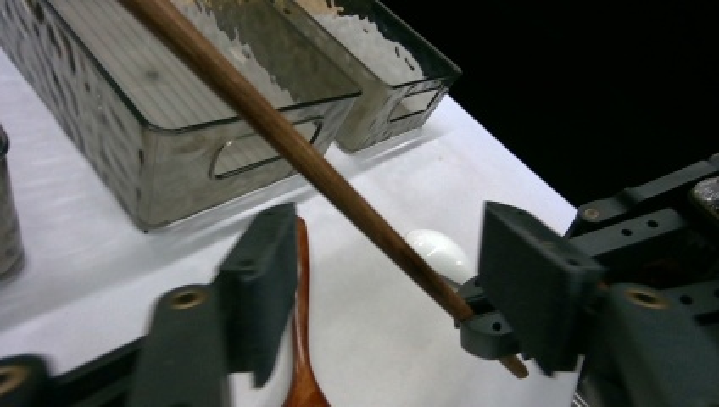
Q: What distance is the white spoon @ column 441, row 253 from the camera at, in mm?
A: 306 mm
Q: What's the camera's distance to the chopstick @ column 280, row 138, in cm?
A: 7.7 cm
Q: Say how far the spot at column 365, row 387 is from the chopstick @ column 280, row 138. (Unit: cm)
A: 17.5 cm
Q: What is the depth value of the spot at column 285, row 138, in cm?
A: 7.7 cm
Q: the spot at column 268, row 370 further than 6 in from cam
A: No
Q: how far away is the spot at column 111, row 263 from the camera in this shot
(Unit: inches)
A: 7.3 in
